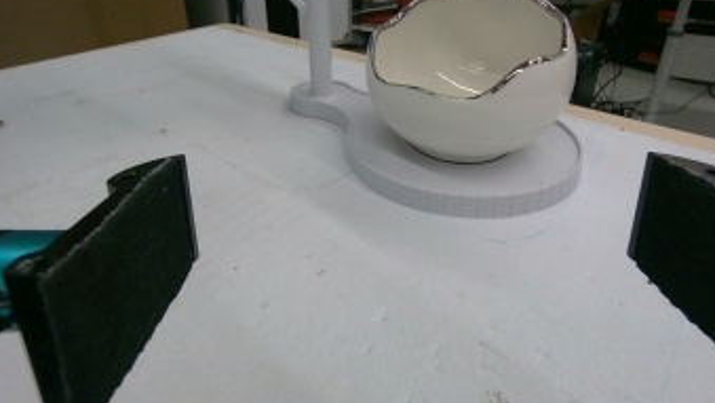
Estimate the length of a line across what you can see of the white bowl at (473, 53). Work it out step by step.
Actual size ≈ 12.2 cm
Opposite edges: (367, 78), (574, 69)
Size in the image = √((574 − 367)² + (78 − 69)²) = 207 px
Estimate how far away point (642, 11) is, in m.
2.320
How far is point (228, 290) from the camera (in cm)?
22.3
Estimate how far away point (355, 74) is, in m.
0.502
